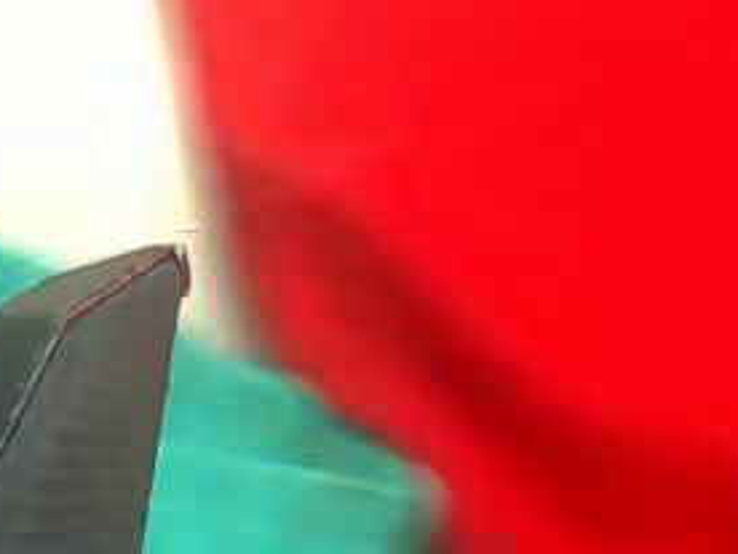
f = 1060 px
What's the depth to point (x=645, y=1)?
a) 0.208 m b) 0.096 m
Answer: a
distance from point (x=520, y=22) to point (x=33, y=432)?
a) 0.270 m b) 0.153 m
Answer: b
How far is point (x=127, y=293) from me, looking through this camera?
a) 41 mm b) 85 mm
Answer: b
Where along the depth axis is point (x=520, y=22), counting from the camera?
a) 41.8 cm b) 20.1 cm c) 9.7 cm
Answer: b
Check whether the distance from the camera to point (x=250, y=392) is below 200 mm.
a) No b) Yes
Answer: b
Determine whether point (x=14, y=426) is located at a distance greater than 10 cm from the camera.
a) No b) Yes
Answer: a
